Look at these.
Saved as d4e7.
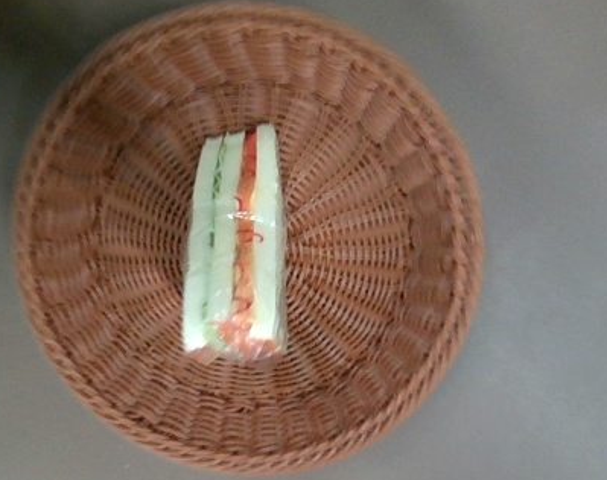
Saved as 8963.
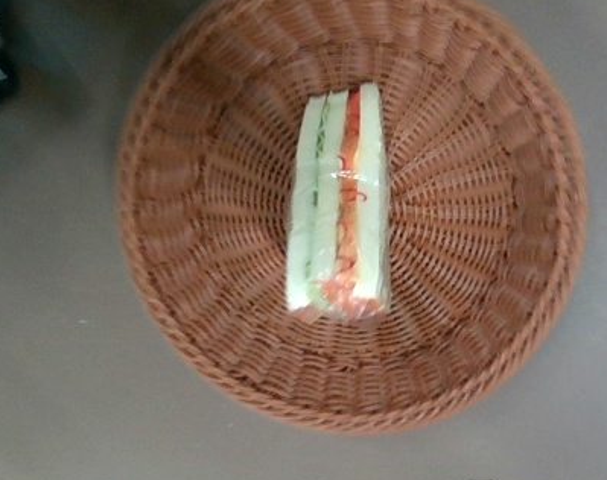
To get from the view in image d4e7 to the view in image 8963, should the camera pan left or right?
left

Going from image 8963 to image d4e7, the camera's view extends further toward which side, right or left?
right

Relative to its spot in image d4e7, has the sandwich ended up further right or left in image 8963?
right

